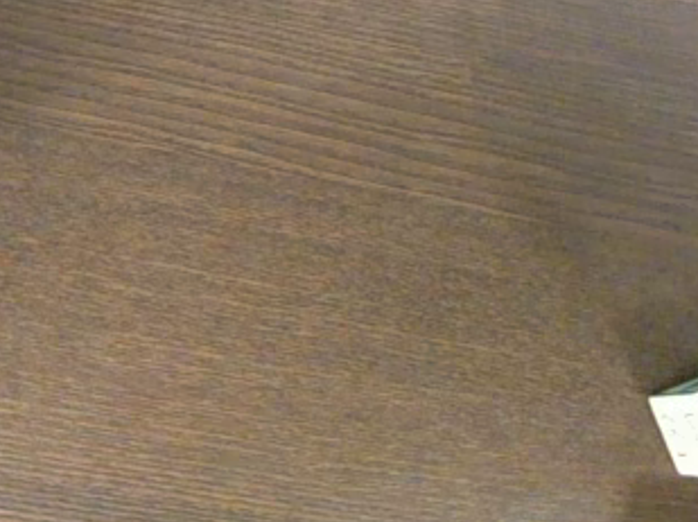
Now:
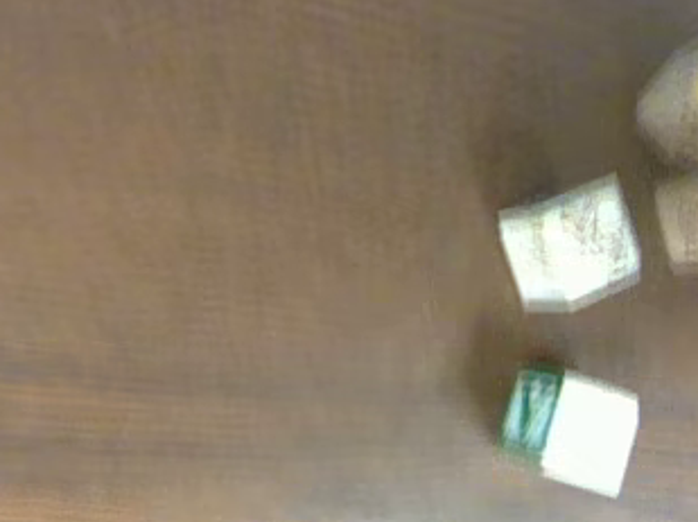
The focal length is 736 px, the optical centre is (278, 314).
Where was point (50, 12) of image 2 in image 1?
[240, 216]
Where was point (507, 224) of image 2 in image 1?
[657, 402]
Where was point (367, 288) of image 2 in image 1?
[518, 458]
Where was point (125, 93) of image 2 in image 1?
[299, 282]
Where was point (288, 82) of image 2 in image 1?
[442, 269]
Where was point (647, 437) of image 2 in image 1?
out of view
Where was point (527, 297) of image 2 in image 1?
[682, 471]
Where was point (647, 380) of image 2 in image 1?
out of view
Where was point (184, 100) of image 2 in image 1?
[350, 287]
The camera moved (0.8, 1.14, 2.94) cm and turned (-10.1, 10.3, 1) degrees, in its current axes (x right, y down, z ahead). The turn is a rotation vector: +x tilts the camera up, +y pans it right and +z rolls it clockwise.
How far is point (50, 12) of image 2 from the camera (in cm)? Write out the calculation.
Match in image 1: (240, 216)
Lens distortion: small
Corrected for the turn = (240, 216) rotated by (10.1, -10.3, -1) degrees = (97, 76)
Shift in y = 76 − 12 = 64 px
Pixels from centre = 76 − 314 = -238 px
Depth = (focal length × move down − pixels from centre × move ahead) ÷ shift = (736 × 1.14 − (-238) × 2.94) ÷ 64 = (839.04 − (-699.72)) ÷ 64 = 1538.76 ÷ 64 = 24.0 cm
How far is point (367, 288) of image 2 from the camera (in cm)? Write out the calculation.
Match in image 1: (518, 458)
Lens distortion: small
Corrected for the turn = (518, 458) rotated by (10.1, -10.3, -1) degrees = (376, 320)
Shift in y = 320 − 288 = 32 px
Pixels from centre = 320 − 314 = 6 px
Depth = (focal length × move down − pixels from centre × move ahead) ÷ shift = (736 × 1.14 − 6 × 2.94) ÷ 32 = (839.04 − 17.64) ÷ 32 = 821.4 ÷ 32 = 25.7 cm
